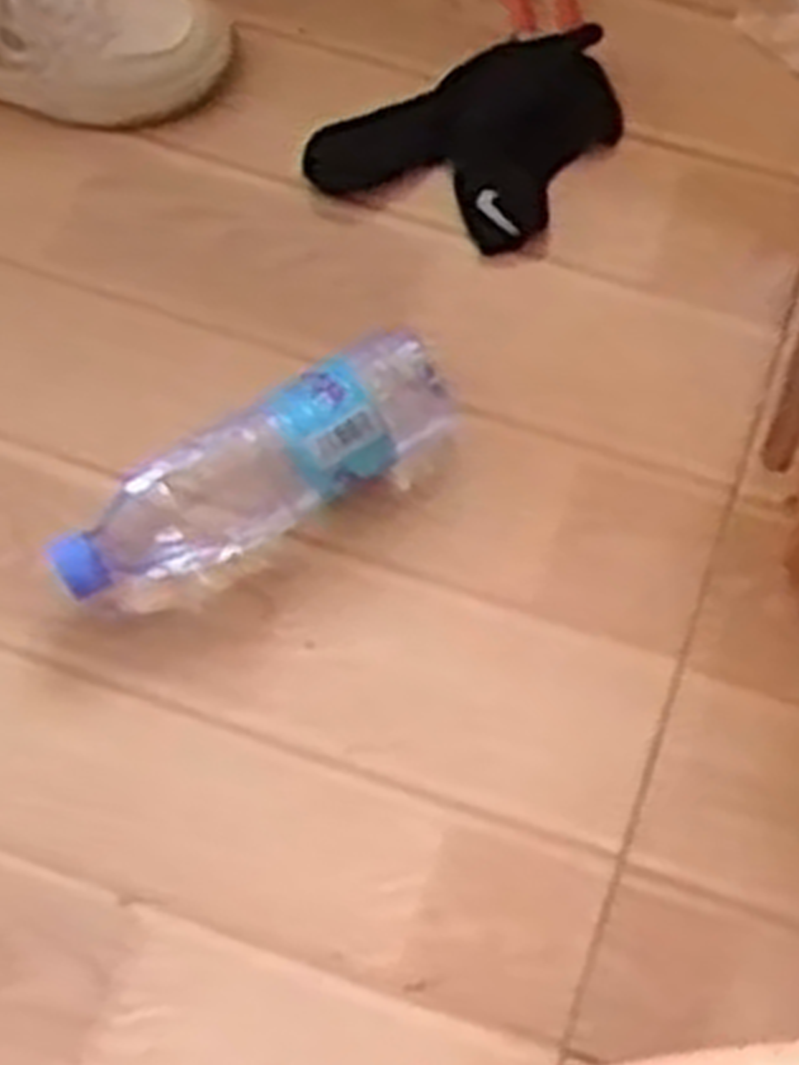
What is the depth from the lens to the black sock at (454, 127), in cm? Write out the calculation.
Edges: (303, 178), (604, 34)
Real size across the line of sight ≈ 19.8 cm
Size in pixels = sqrt((604 - 303)^2 + (178 - 34)^2) = 334 px
Focal length ≈ 1730 px
Distance from the camera = focal length * real size / size in pixels = 1730 * 19.8 / 334 = 102.6 cm
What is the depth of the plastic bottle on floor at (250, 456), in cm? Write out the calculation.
Edges: (63, 591), (444, 379)
Real size across the line of sight ≈ 22.4 cm
Size in pixels = sqrt((444 - 63)^2 + (591 - 379)^2) = 436 px
Distance from the camera = focal length * real size / size in pixels = 1730 * 22.4 / 436 = 88.9 cm
